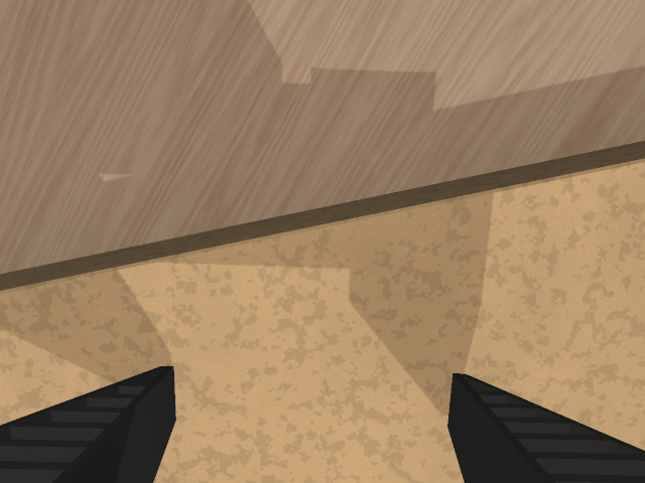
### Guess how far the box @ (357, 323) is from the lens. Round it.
0.14m

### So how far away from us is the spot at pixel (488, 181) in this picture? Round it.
0.15m

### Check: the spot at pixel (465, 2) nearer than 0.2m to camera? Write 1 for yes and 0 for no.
1

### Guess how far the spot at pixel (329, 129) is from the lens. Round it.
0.16m

